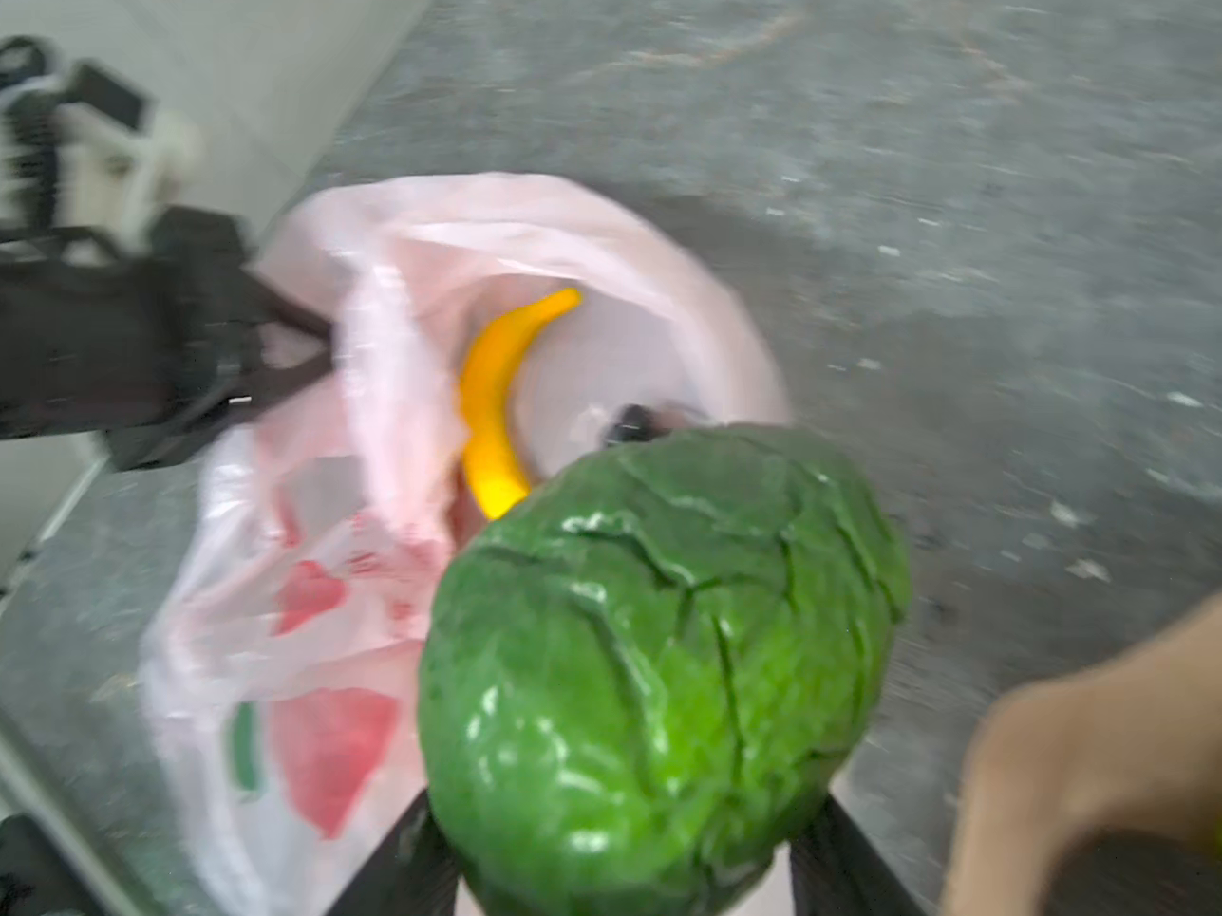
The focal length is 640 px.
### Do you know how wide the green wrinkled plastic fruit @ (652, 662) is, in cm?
7.2 cm.

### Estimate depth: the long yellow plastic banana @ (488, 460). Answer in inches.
13.8 in.

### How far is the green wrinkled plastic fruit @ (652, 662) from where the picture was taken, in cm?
7.1 cm.

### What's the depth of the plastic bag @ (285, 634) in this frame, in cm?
26.9 cm.

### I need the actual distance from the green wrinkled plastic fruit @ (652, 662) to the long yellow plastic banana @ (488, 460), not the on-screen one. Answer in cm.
29.0 cm.

